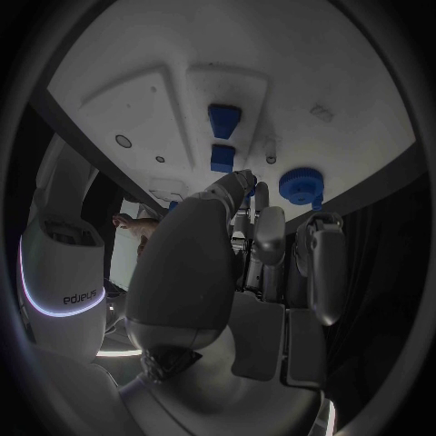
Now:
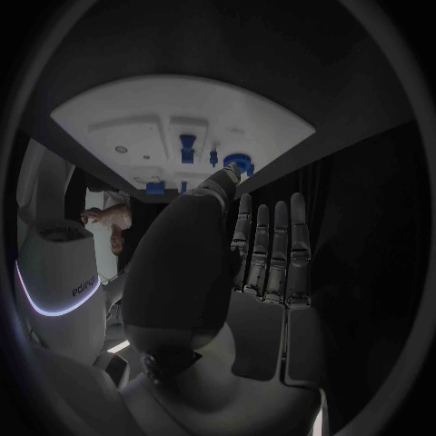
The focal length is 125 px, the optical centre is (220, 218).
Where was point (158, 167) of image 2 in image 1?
[181, 180]
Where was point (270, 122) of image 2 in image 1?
[374, 103]
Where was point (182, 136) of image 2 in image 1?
[212, 108]
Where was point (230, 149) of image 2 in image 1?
[294, 157]
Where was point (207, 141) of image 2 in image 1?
[262, 131]
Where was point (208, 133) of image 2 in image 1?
[264, 115]
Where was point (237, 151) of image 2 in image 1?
[306, 162]
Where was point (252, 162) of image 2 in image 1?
[325, 184]
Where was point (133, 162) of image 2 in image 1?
[146, 166]
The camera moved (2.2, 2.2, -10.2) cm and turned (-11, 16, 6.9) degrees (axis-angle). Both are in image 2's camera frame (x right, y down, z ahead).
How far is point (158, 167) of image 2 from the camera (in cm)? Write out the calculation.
Match in image 1: (181, 180)
Lens distortion: too large to triangulate
Estimated depth ≈ 25.7 cm
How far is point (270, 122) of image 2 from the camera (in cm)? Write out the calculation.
Match in image 1: (374, 103)
Lens distortion: too large to triangulate
Estimated depth ≈ 14.4 cm
